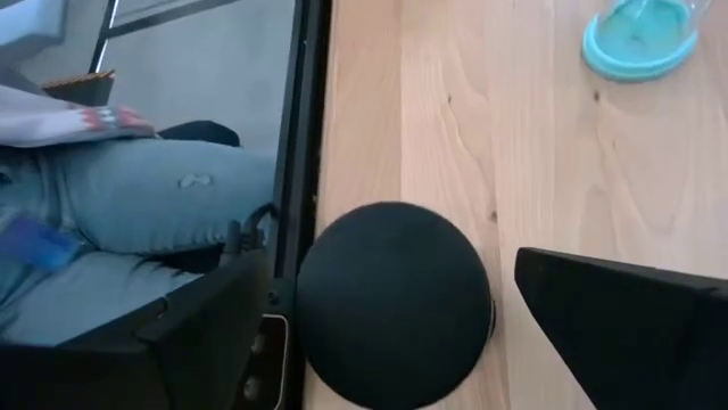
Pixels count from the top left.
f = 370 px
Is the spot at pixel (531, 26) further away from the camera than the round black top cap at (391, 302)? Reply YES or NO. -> YES
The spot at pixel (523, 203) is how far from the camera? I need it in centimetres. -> Estimated at 17.5 cm.
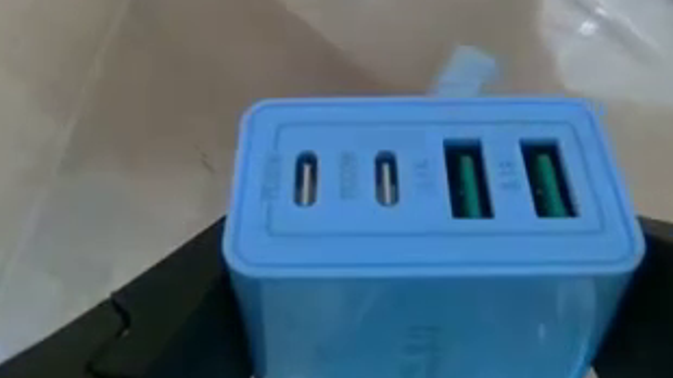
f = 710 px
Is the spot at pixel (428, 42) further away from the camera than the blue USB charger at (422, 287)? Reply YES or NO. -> YES
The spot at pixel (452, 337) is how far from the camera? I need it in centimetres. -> Estimated at 8.3 cm.
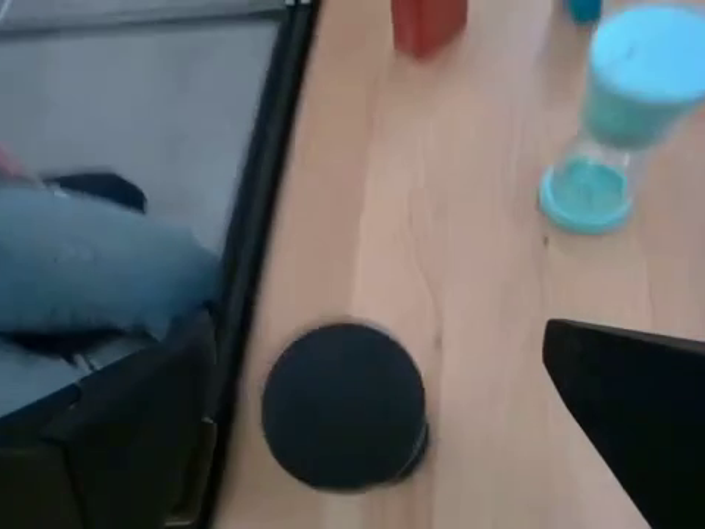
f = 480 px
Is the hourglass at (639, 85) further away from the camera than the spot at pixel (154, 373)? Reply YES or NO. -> YES
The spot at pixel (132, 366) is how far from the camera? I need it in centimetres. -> Estimated at 8.1 cm.
